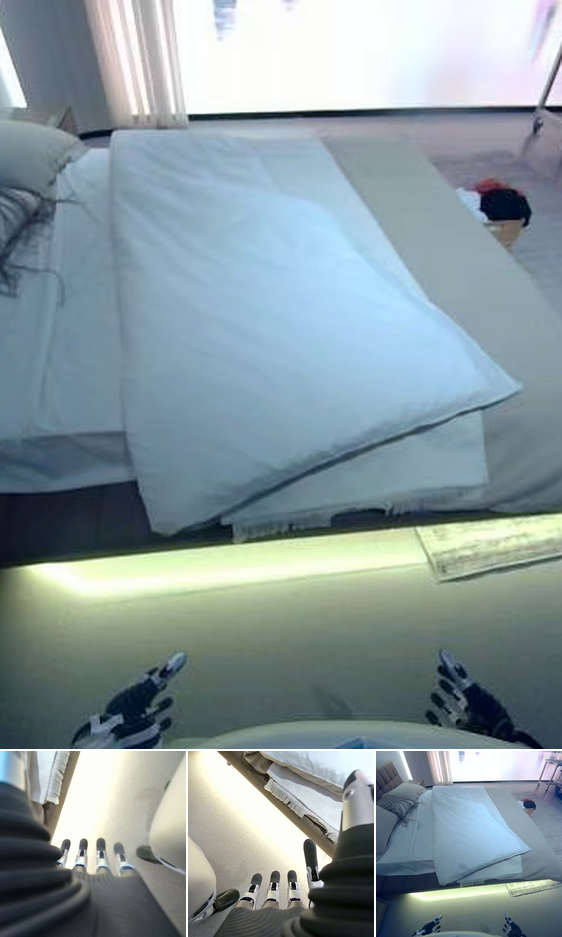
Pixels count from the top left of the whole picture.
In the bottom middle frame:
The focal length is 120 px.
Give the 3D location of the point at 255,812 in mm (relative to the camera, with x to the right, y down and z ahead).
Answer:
(-133, -171, 647)

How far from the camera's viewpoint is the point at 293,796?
517 millimetres

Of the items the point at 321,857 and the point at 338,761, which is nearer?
the point at 338,761

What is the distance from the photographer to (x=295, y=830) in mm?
680

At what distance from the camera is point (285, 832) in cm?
66.2

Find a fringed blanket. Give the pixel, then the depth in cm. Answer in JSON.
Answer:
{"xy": [295, 793], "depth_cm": 50.7}

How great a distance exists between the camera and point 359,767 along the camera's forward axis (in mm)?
428

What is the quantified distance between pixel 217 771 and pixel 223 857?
1.544ft

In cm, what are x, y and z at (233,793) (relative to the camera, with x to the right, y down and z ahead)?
(-25.2, -26.8, 63.9)

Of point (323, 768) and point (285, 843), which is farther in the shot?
point (285, 843)

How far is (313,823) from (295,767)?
0.760ft

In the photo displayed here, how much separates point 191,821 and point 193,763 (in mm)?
323

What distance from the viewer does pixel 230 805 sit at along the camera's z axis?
0.619m

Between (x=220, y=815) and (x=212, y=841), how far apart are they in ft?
0.462

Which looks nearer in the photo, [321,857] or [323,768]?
[323,768]

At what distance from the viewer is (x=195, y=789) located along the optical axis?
1.939 feet

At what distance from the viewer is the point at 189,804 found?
1.857 ft

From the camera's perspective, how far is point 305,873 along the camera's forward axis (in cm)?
63.7
